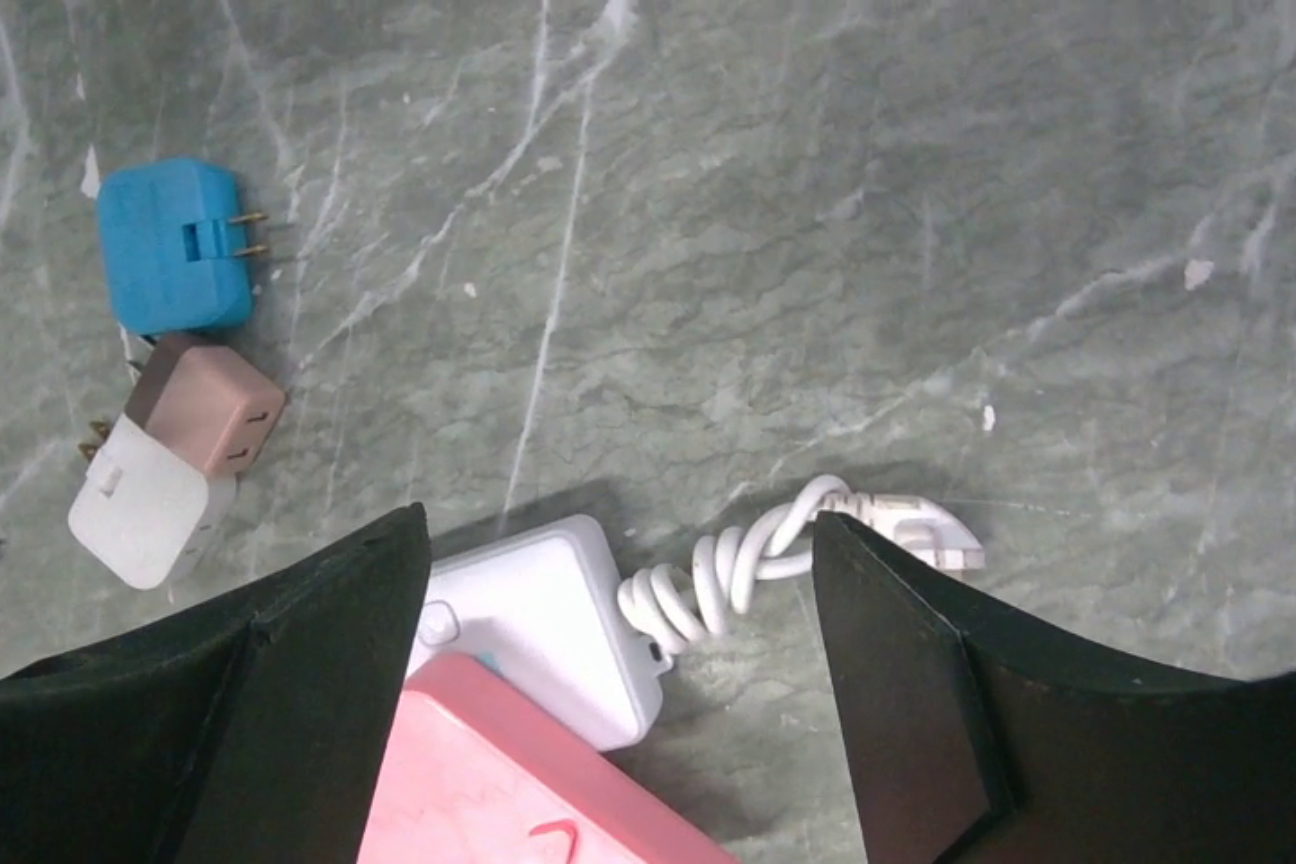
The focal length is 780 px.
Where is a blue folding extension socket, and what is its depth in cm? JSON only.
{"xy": [173, 224], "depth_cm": 30.0}
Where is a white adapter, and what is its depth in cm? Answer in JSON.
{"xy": [146, 512], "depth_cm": 31.6}
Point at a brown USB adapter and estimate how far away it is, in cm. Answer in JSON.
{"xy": [206, 404], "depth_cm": 29.3}
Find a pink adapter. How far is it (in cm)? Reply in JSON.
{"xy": [501, 792], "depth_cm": 24.2}
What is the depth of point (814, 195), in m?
0.262
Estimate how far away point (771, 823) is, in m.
0.287
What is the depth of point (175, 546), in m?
0.314
